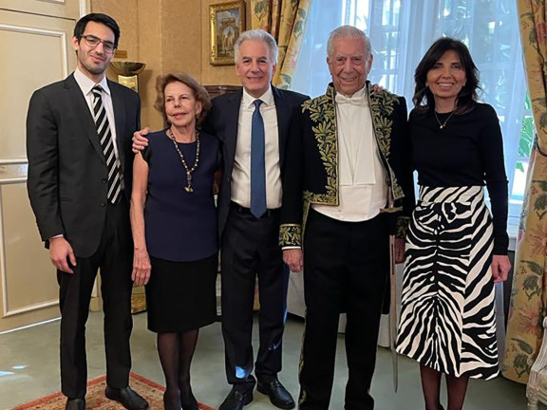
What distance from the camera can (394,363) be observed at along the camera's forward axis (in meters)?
2.21

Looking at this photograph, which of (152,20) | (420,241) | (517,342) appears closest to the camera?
(420,241)

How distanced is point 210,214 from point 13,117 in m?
1.75

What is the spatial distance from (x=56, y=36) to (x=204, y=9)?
1.05 metres

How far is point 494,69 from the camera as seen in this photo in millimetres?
2796

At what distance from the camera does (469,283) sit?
6.50 ft

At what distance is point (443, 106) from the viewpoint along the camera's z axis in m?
2.02

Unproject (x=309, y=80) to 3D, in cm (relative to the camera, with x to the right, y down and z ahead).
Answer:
(22, -78, 353)

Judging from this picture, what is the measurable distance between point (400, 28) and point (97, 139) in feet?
5.71

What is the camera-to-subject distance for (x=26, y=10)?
330 cm

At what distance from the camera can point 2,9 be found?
126 inches

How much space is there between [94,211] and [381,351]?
1.79 metres

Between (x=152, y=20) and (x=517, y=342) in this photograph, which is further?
(x=152, y=20)

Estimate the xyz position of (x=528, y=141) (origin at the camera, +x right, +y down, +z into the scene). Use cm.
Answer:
(124, -31, 277)

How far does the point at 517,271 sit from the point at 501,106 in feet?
2.69

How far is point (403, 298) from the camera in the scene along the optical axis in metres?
2.12

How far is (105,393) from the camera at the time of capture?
2.57m

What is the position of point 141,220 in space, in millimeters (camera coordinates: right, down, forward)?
(-503, 60, 2165)

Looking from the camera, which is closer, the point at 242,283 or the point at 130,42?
the point at 242,283

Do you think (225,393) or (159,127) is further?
(159,127)

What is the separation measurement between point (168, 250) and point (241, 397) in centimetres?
77

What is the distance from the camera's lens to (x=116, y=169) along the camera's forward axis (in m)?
2.27

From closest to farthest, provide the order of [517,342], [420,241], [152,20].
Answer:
[420,241] → [517,342] → [152,20]
